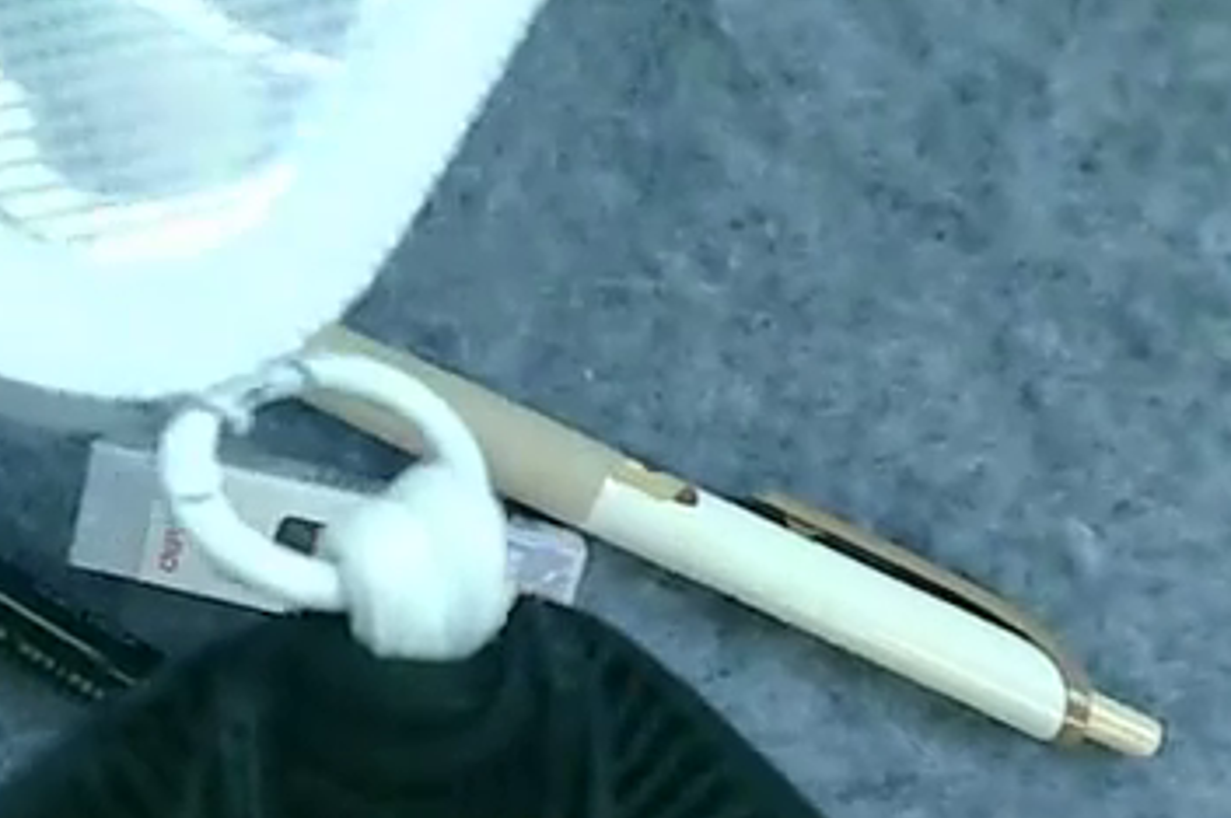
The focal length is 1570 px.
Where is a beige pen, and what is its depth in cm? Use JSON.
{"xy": [806, 568], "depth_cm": 19.1}
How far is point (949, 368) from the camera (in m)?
0.19
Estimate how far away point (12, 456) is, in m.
0.20
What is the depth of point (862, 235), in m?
0.19
